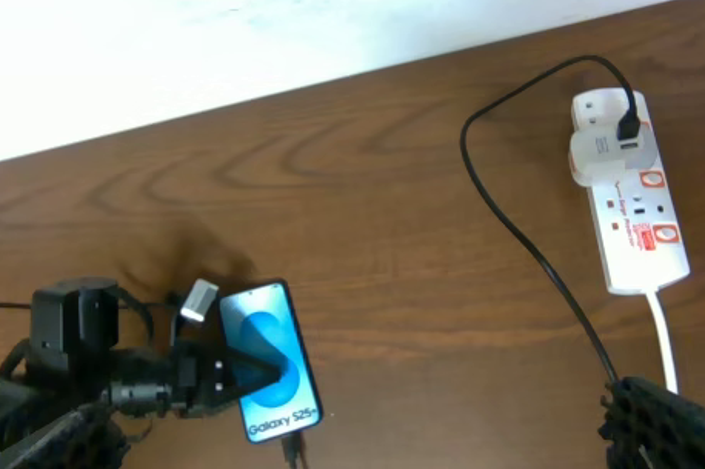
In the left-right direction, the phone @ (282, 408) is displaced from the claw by 66 millimetres to the left.
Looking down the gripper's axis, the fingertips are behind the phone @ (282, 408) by 325 millimetres.
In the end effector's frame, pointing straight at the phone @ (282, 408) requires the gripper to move down.
